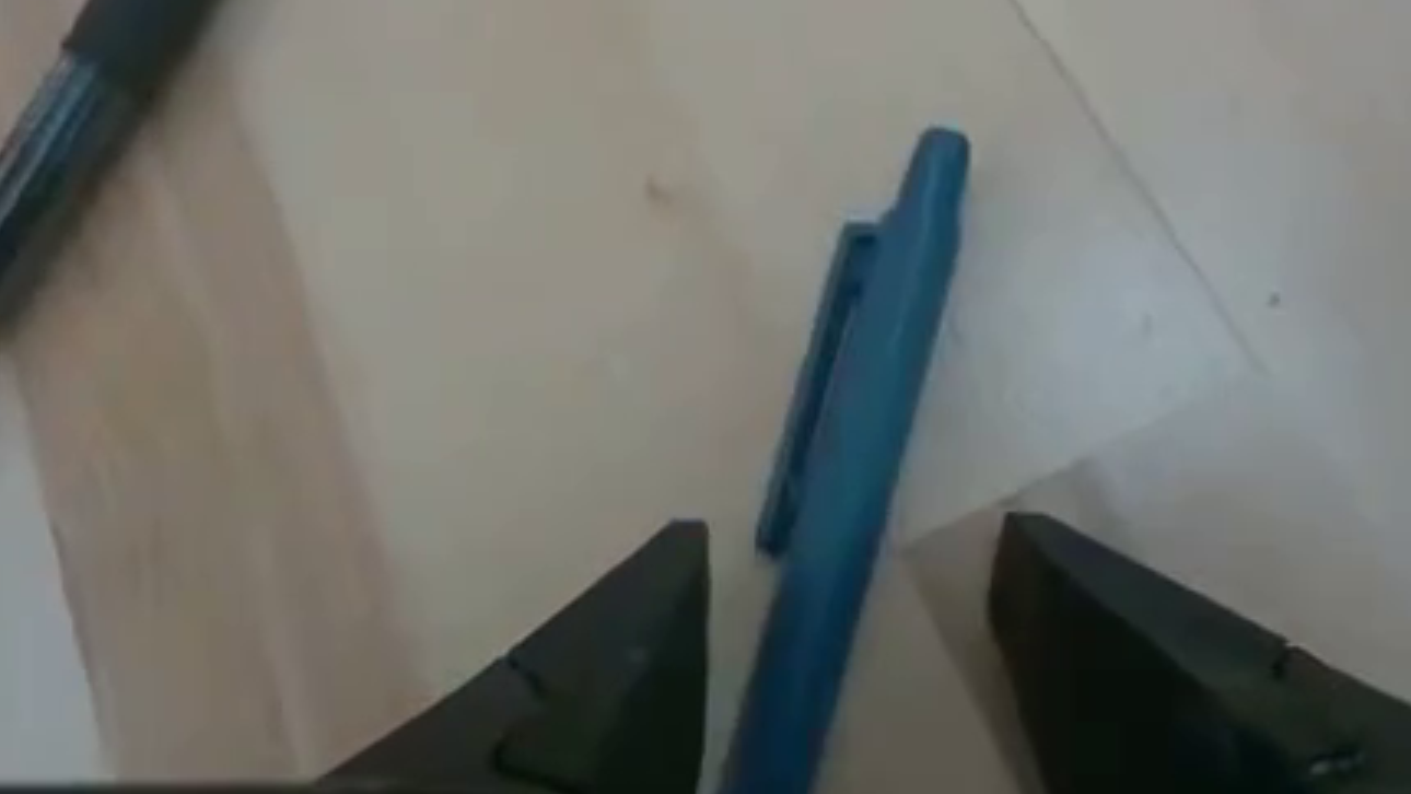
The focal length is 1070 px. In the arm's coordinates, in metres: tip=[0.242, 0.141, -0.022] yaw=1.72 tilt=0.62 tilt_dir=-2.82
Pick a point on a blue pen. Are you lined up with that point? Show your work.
Blue pen: at (835, 500)
Going straight down, the gripper lands at: (863, 555)
Offset right in the image ≈ -0.002 m
Offset up in the image ≈ 0.005 m
Image right, in the arm's axes = (cos(yaw), sin(yaw)) = (cos(1.72), sin(1.72)) = (-0.149, 0.989)
Image up, in the arm's axes = (-sin(yaw), cos(yaw)) = (-0.989, -0.149)
Move = offset right * image right + offset up * image up = -0.002 * (-0.149, 0.989) + 0.005 * (-0.989, -0.149) = (-0.005, -0.003) m
Goal = tip + move = (0.242, 0.141) + (-0.005, -0.003) = (0.237, 0.138) m
Length of the move = sqrt((-0.005)^2 + (-0.003)^2) = 0.006 m
Lined up (within 0.02 m)? 0.006 < 0.02, so yes
